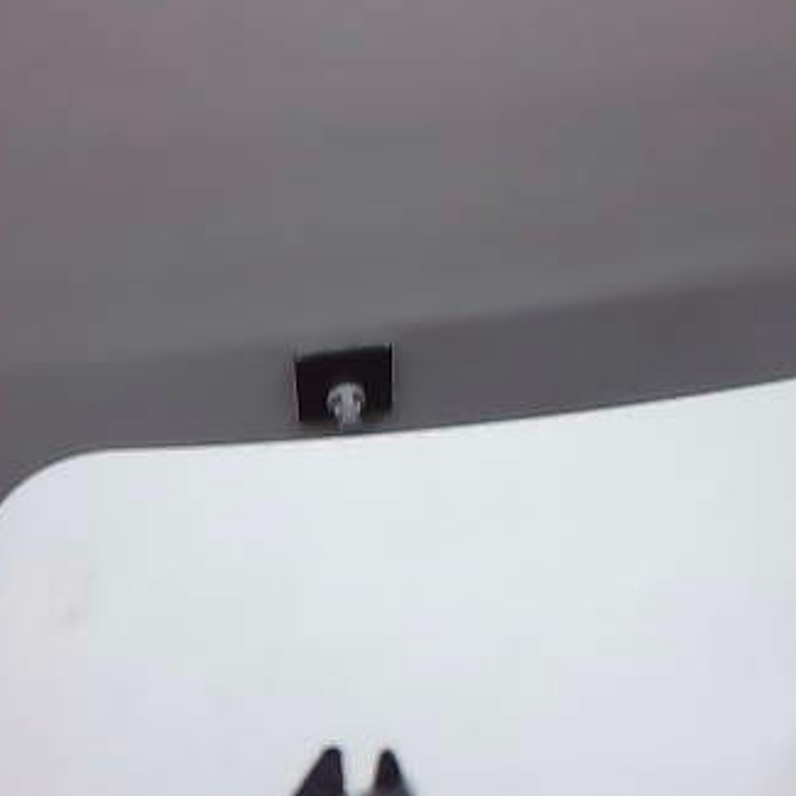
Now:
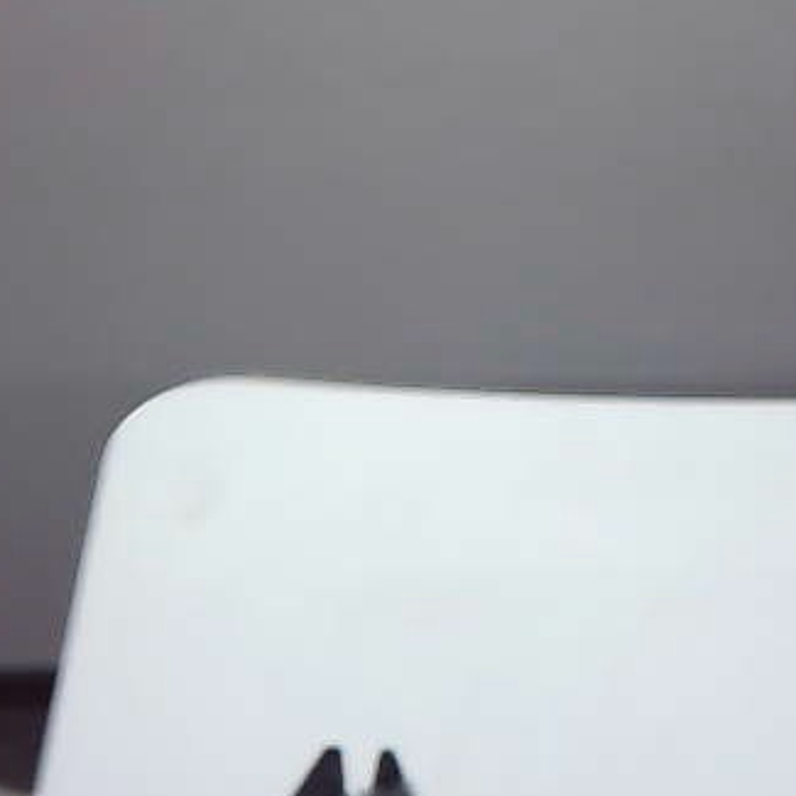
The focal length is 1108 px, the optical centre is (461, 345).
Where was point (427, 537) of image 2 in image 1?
[297, 608]
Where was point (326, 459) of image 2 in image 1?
[196, 533]
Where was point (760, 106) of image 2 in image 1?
[596, 59]
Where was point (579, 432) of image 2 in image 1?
[433, 470]
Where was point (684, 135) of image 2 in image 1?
[525, 94]
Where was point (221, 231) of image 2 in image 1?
[72, 228]
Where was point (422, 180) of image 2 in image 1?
[270, 159]
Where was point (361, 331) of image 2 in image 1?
[229, 304]
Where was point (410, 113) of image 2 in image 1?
[249, 99]
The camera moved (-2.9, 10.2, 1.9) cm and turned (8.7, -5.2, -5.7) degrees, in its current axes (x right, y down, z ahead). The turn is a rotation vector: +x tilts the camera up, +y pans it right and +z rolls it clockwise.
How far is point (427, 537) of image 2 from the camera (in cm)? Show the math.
Same point in image 1: (297, 608)
Lens distortion: small
Corrected for the turn = (297, 608) rotated by (-8.7, 5.2, 5.7) degrees = (359, 776)
Parallax in y = 776 − 537 = 239 px
Pixels from centre = 776 − 345 = 431 px
Depth = (focal length × move down − pixels from centre × move ahead) / parallax = (1108 × 10.2 − 431 × 1.9) / 239 = (11301.6 − 818.9) / 239 = 10482.7 / 239 = 43.9 cm
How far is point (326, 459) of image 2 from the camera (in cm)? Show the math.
Same point in image 1: (196, 533)
Lens distortion: small
Corrected for the turn = (196, 533) rotated by (-8.7, 5.2, 5.7) degrees = (267, 683)
Parallax in y = 683 − 459 = 224 px
Pixels from centre = 683 − 345 = 338 px
Depth = (focal length × move down − pixels from centre × move ahead) / parallax = (1108 × 10.2 − 338 × 1.9) / 224 = (11301.6 − 642.2) / 224 = 10659.4 / 224 = 47.6 cm
